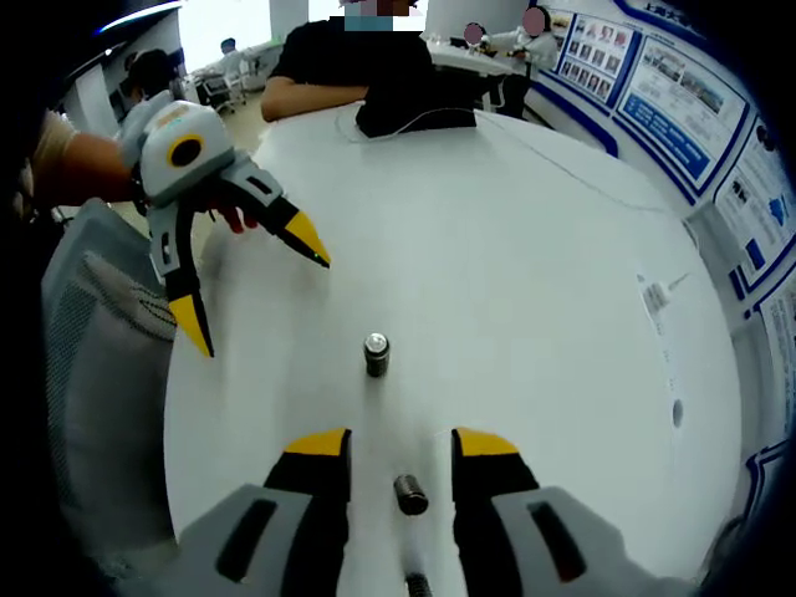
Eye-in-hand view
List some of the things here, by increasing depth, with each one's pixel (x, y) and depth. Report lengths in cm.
1. metal cylinder: [412, 499]; 10.5 cm
2. metal cylinder: [376, 348]; 14.5 cm

